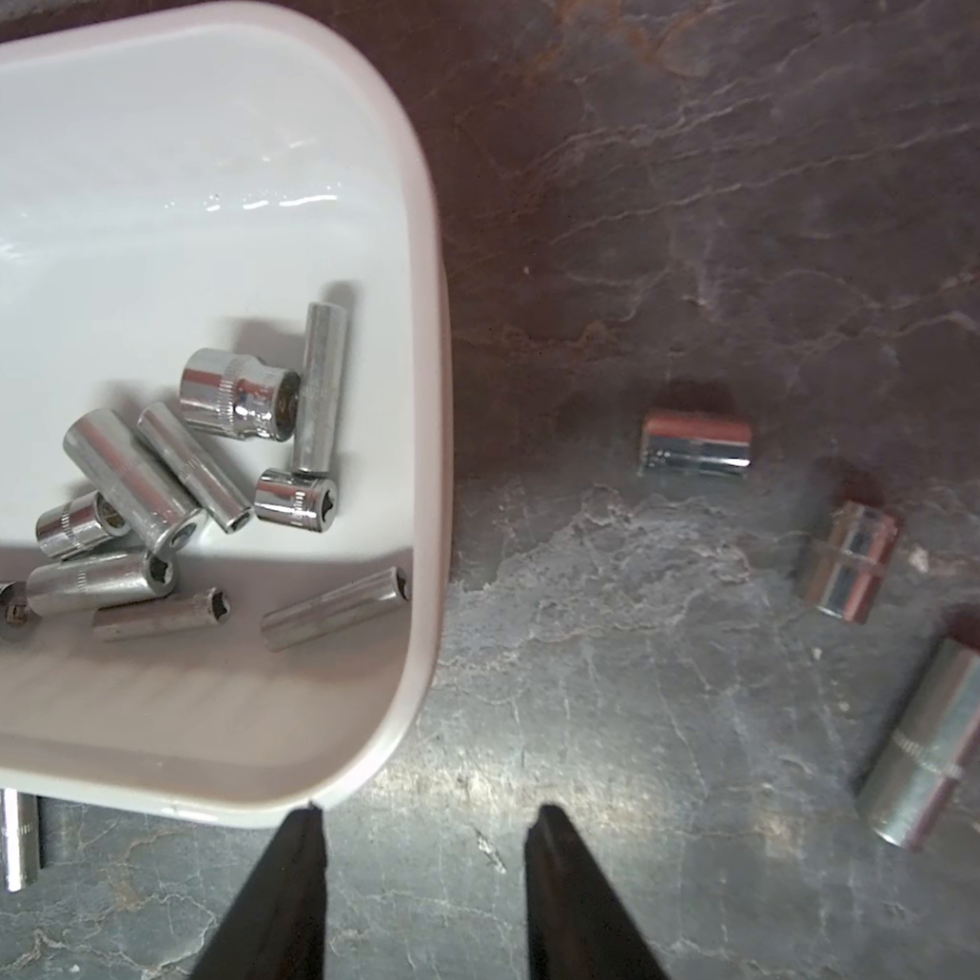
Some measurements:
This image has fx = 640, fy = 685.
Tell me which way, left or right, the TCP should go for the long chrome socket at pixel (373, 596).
Should be left.

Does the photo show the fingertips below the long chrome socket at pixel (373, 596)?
Yes.

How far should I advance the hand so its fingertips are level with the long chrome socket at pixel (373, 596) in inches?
About 3.7 inches, forward only.

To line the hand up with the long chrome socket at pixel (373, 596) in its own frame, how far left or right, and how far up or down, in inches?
It's 0.5 inches left and 1.0 inches down in the gripper's frame.

